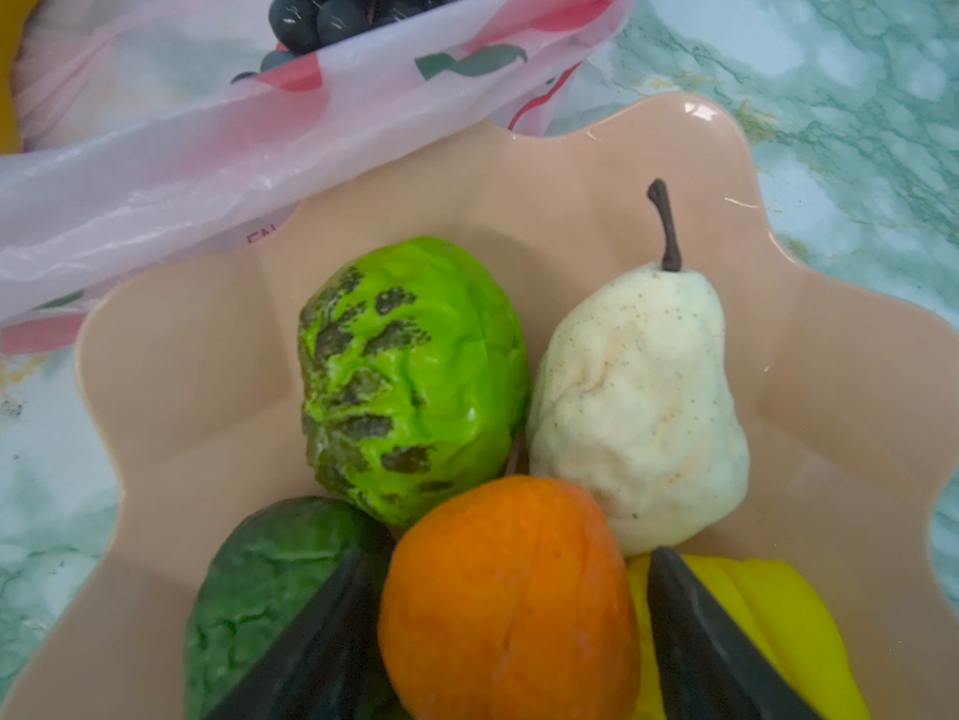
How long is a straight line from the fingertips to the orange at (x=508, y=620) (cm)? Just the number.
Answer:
2.3
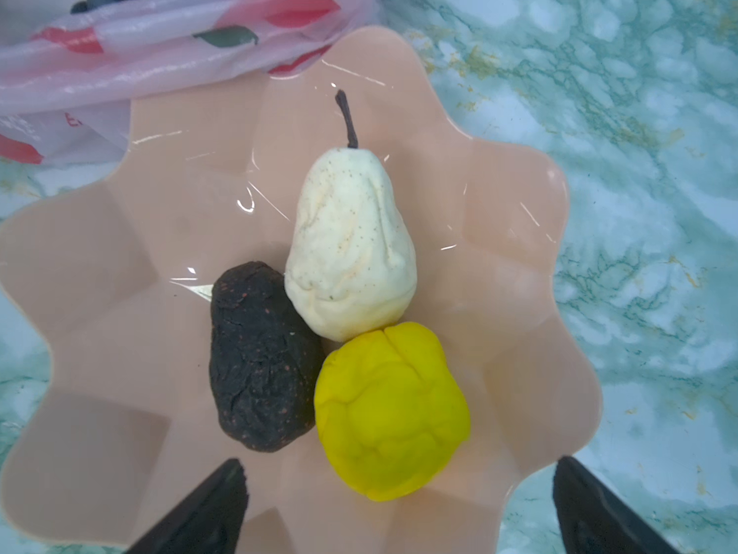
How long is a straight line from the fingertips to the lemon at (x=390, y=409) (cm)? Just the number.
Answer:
3.4
